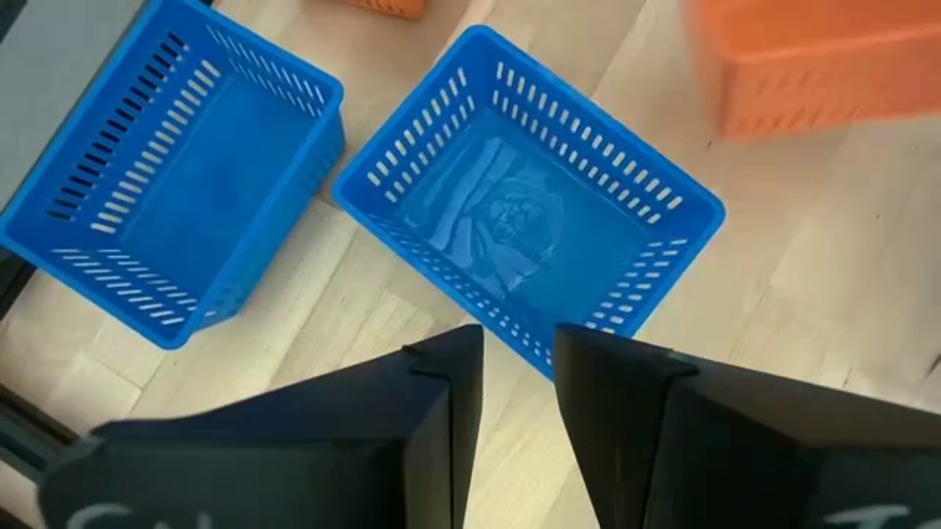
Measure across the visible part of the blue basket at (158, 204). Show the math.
True size ≈ 15.4 cm
Edge pixels: (94, 302), (264, 40)
Size in the image = √((264 − 94)² + (302 − 40)²) = 312 px
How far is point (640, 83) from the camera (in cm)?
29.0
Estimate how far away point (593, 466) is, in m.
0.085
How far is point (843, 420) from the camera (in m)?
0.046
